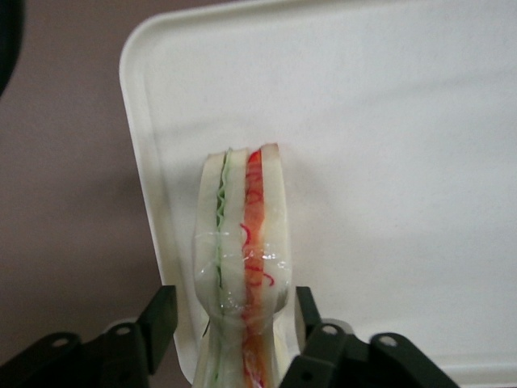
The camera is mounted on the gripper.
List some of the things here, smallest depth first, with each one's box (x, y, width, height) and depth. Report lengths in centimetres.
1. wrapped sandwich: [193, 144, 98, 244], 14.3 cm
2. white tray: [120, 0, 397, 386], 19.4 cm

